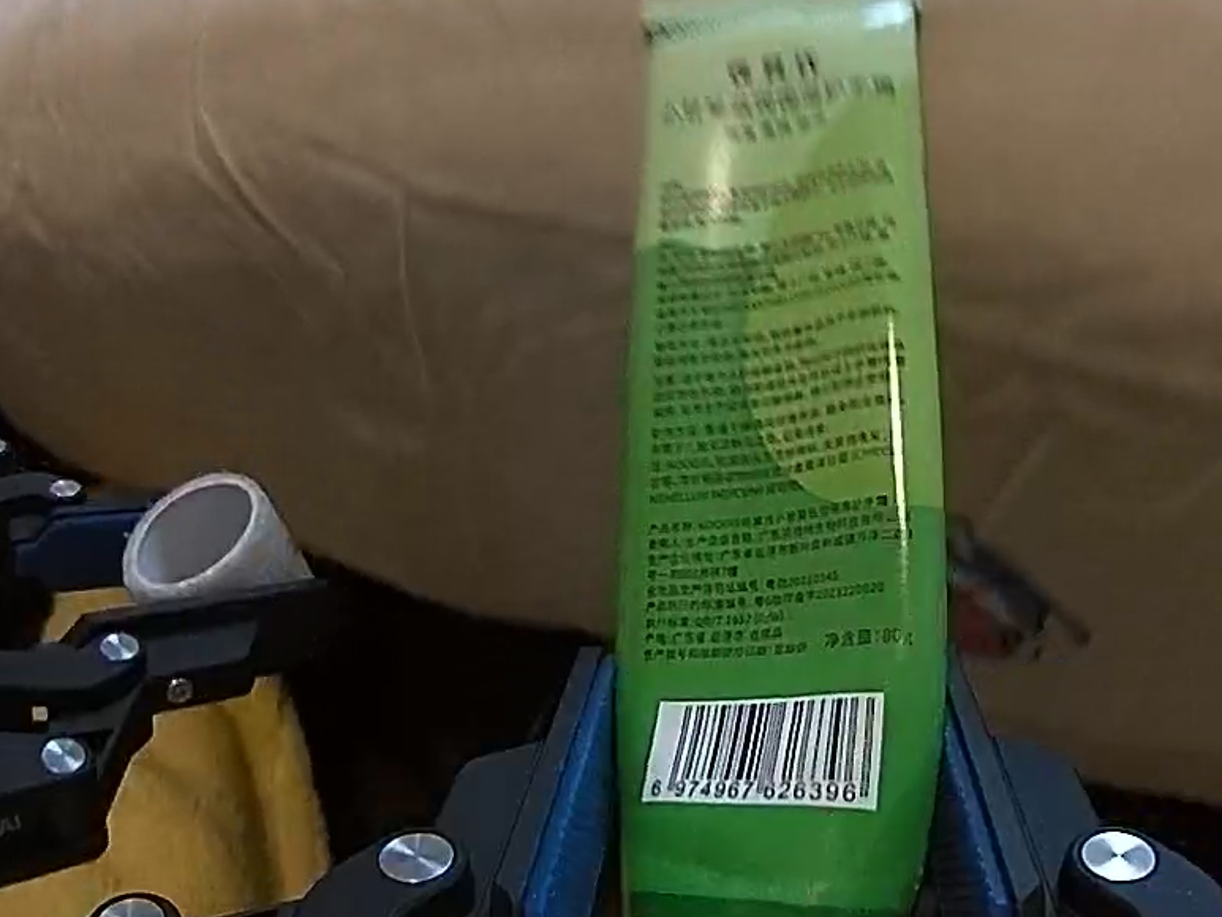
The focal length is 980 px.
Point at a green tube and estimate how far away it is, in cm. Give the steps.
Pixel: (778, 587)
Edges: (621, 586), (945, 593)
Span in pixels = √((945 − 621)² + (593 − 586)²) = 324 px
Real span ≈ 3.7 cm
Distance = focal length × real span ÷ span in pixels = 980 × 3.7 ÷ 324 = 11.2 cm
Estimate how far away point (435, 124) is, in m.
0.179
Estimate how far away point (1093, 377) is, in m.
0.149
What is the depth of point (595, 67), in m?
0.163
